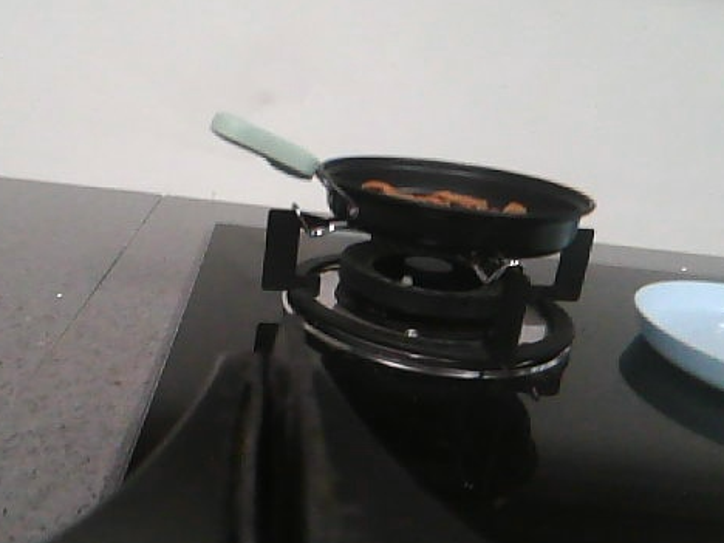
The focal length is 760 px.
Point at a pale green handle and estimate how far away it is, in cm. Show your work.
Pixel: (262, 146)
Endpoints: (212, 120), (314, 171)
Apparent size = √((314 - 212)² + (171 - 120)²) = 114 px
True size ≈ 6.1 cm
Depth = focal length · true size / apparent size = 760 · 6.1 / 114 = 40.7 cm
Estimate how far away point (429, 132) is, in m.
0.724
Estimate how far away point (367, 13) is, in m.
0.693
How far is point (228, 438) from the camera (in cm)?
8.9
